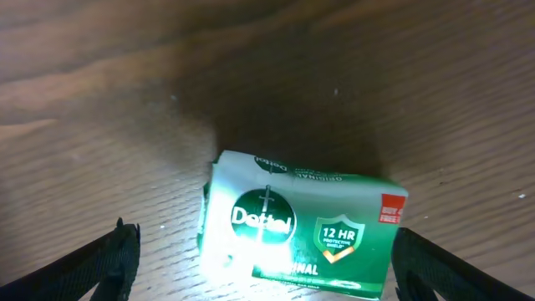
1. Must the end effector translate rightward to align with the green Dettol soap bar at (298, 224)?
yes
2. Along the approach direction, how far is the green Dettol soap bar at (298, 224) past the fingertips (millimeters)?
Roughly 18mm ahead of the tips.
